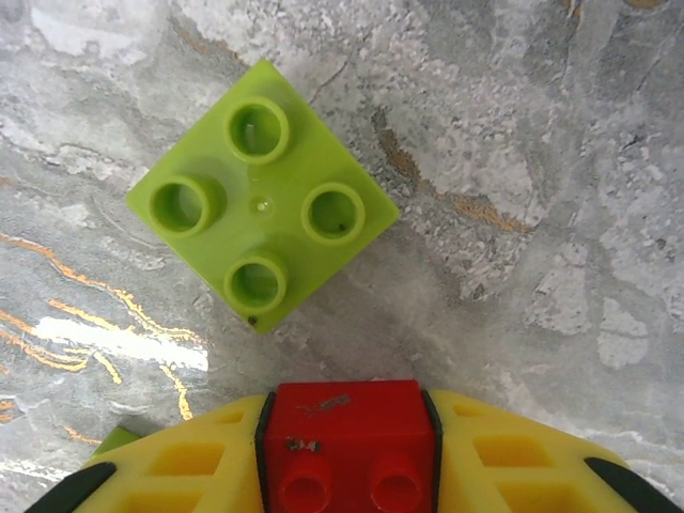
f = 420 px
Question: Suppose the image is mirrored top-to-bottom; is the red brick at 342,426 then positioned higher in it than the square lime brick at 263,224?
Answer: yes

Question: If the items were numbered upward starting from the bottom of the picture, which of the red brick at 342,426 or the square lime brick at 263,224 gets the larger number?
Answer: the square lime brick

